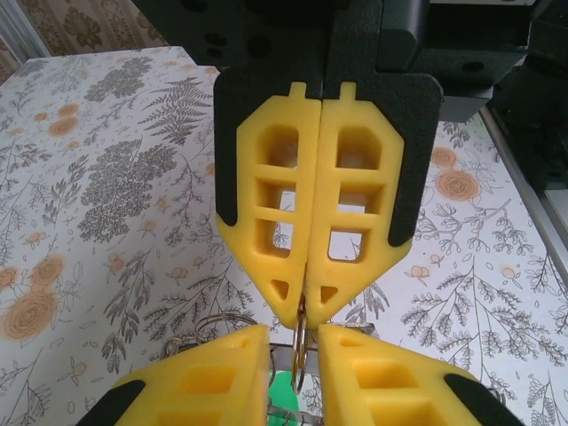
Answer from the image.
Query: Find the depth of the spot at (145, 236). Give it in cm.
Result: Looks like 33.2 cm.
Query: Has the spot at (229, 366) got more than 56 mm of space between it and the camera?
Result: Yes.
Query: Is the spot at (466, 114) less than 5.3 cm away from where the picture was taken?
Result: No.
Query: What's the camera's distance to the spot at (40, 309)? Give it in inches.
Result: Its depth is about 11.6 in.
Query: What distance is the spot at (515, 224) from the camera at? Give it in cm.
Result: About 29.7 cm from the camera.
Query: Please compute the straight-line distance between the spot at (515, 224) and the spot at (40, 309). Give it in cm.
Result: Straight line: 41.6 cm.
